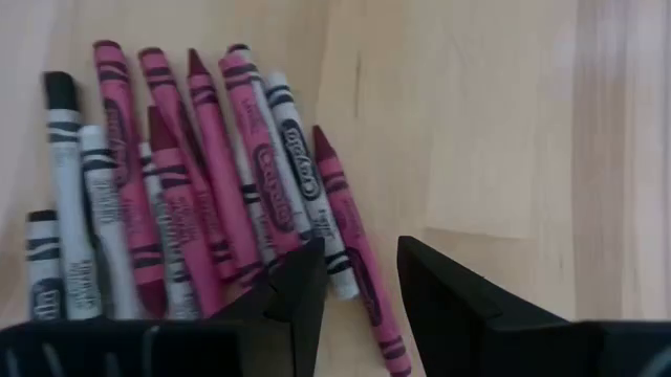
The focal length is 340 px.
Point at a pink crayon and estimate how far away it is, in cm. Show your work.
Position in the image: (157, 71)
Edges: (148, 48), (235, 279)
Size in pixels = sqrt((235 - 148)^2 + (279 - 48)^2) = 247 px
Real size ≈ 8.1 cm
Depth = focal length * real size / size in pixels = 340 * 8.1 / 247 = 11.1 cm
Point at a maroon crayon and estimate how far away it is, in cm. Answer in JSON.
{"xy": [236, 221], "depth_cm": 11.0}
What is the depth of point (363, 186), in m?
0.127
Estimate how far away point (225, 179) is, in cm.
11.1
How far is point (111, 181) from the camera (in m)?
0.106
